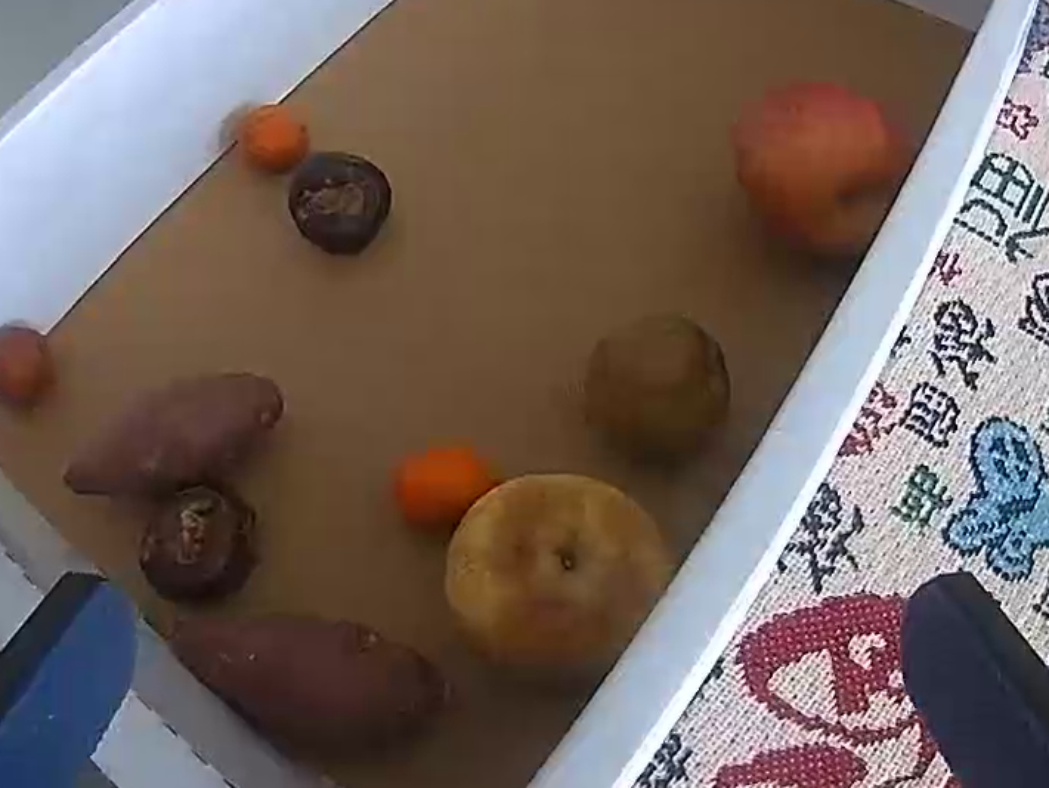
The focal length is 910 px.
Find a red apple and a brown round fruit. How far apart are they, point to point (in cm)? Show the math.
Red apple: pixel (822, 158), depth ≈ 30.5 cm
Brown round fruit: pixel (658, 377), depth ≈ 28.9 cm
Offset in the image plane ≈ 9.8 cm
Depth offset = 30.5 - 28.9 = 1.6 cm
Distance = √(offset in the image plane² + depth offset²) = √(9.8² + 1.6²) = 9.9 cm
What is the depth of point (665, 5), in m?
0.448
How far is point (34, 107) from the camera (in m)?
0.316
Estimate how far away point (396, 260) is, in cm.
37.6
